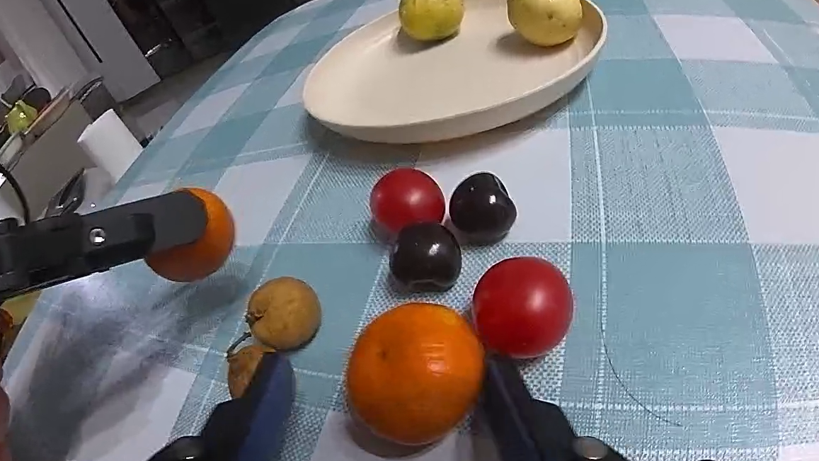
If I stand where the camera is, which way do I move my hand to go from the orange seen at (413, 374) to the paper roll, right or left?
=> Left
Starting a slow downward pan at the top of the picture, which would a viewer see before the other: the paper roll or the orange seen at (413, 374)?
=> The paper roll
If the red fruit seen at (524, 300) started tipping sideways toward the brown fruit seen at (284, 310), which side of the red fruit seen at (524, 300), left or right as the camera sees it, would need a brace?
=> Left
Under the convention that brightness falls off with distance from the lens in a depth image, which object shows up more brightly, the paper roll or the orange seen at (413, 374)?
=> The orange
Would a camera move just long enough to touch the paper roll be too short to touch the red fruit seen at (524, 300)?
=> No
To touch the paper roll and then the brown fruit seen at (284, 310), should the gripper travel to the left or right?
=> Right
